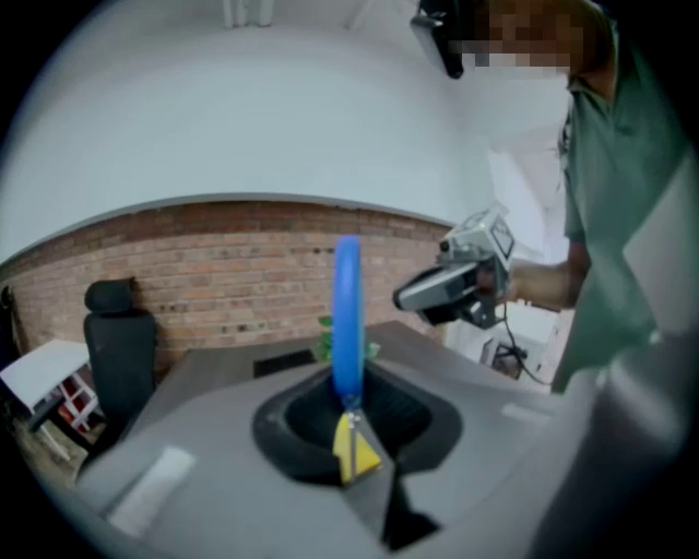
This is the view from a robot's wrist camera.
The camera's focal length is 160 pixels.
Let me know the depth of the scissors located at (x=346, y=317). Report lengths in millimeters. Roughly 83 mm.
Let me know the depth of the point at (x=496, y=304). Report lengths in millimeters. Roughly 199 mm.
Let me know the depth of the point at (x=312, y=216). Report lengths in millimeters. Roughly 738 mm.
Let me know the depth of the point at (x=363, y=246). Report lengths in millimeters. Roughly 864 mm.
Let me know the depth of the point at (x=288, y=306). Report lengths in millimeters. Roughly 745 mm.
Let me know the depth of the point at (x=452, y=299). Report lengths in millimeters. Roughly 172 mm.
